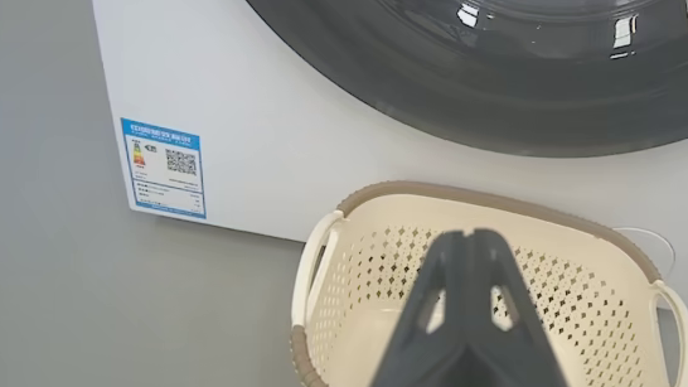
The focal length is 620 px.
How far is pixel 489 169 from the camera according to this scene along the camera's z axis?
0.510 meters

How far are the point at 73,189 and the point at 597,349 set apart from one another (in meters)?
0.521

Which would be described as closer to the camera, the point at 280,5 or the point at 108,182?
the point at 280,5

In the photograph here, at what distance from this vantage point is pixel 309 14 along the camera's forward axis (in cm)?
40.7

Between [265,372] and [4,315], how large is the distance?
0.213 m

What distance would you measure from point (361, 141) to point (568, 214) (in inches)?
7.48

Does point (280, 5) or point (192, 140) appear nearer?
point (280, 5)

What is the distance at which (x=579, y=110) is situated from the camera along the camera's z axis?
1.309 feet

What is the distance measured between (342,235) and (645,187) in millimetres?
256

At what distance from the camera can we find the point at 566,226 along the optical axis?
1.688ft

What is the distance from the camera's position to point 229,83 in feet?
1.648

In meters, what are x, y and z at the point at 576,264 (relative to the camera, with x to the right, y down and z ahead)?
(0.204, 0.065, 0.530)

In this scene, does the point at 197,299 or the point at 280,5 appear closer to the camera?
the point at 280,5

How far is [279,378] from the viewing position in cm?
55.0

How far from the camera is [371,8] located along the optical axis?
1.309 ft

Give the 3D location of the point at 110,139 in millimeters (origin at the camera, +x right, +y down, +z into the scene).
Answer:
(-240, -59, 712)

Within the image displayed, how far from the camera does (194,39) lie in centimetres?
47.9

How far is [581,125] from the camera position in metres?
0.406

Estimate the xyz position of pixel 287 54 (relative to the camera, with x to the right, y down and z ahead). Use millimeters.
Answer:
(-41, -102, 470)

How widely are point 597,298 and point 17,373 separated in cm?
46.9

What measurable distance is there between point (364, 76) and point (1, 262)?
37.6 centimetres
